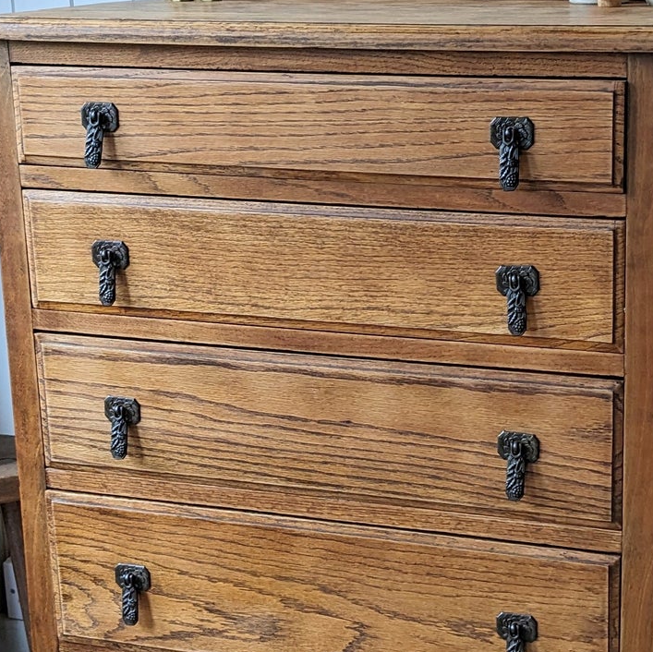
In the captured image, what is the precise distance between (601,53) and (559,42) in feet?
0.14

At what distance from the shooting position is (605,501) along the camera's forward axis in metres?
1.59

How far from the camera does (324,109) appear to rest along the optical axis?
5.34 ft

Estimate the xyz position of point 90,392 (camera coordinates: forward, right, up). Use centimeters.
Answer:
(183, -29, -8)

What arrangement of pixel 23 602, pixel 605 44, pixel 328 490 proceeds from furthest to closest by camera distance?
pixel 23 602
pixel 328 490
pixel 605 44

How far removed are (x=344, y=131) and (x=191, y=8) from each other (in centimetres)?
39

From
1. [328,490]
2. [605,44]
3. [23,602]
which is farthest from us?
[23,602]

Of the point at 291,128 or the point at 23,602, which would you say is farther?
the point at 23,602

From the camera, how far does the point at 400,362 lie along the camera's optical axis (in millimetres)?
1658

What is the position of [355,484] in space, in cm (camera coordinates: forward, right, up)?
(171, 3, -18)

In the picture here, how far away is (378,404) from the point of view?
1.67 metres

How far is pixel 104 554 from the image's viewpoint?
1882 mm

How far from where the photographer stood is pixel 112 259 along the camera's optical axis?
1.77 metres

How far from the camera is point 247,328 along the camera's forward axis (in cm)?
172

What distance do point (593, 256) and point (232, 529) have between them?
0.56m

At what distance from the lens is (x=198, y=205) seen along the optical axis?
172 centimetres

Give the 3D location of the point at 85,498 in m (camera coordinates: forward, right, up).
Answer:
(1.88, -0.30, -0.22)

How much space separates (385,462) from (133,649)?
46 cm

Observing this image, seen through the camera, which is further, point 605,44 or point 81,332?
point 81,332

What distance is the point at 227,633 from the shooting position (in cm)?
183

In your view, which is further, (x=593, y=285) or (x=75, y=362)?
(x=75, y=362)

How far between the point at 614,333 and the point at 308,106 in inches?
16.2

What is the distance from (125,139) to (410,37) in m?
0.37
